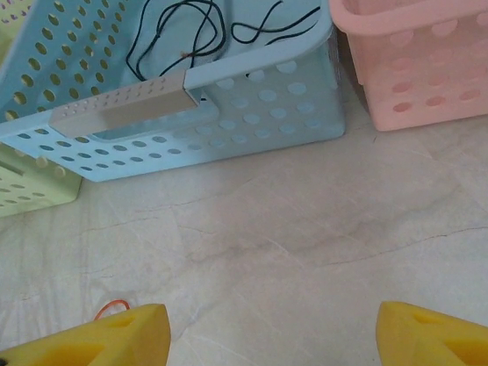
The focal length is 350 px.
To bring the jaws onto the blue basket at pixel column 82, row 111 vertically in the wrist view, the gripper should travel 1.4 inches up.
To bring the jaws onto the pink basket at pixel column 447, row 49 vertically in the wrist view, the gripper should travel 2.5 inches up.
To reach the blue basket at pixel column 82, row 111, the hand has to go left.
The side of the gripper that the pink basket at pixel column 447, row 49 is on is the right.
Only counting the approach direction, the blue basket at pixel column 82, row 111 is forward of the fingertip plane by 3.7 inches.
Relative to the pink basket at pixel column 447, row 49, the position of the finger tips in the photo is lower.
